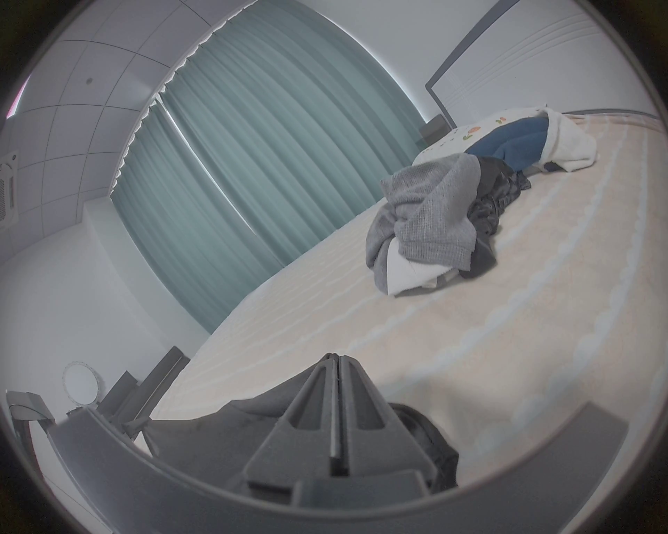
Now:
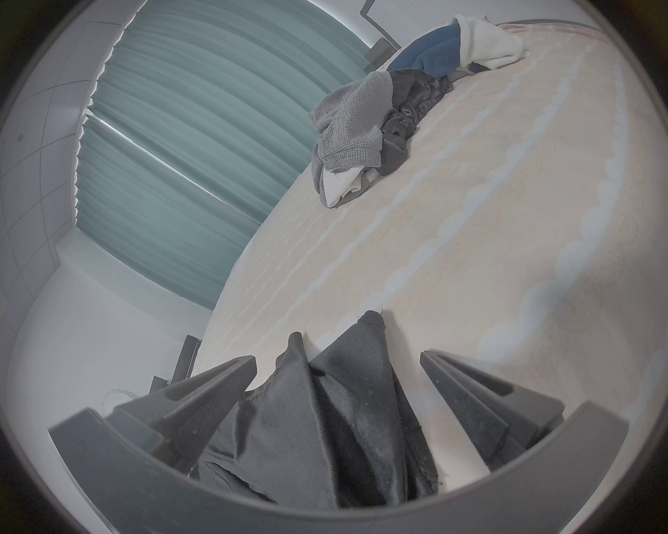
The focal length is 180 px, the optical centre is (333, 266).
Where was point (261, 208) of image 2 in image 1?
[289, 251]
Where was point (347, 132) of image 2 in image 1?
[444, 222]
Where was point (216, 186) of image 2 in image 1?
[253, 217]
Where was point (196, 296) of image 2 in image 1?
[197, 312]
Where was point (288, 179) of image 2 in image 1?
[324, 232]
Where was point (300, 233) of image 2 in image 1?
[339, 308]
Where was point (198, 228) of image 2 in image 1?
[222, 249]
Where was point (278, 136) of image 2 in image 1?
[324, 187]
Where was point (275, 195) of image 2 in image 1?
[306, 243]
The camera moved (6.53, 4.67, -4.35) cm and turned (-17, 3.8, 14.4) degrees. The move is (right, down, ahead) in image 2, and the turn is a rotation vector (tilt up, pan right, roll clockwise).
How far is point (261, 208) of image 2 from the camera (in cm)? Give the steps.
Match in image 1: (289, 251)
Lens distortion: small
Corrected for the turn = (289, 251) rotated by (17, -3.8, -14.4) degrees = (263, 208)
Shift in x = 263 - 261 = 2 px, too small to triangulate
Depth ~ 152.2 cm
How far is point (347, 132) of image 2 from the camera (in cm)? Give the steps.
Match in image 1: (444, 222)
Lens distortion: too large to triangulate
Depth ~ 18.9 cm
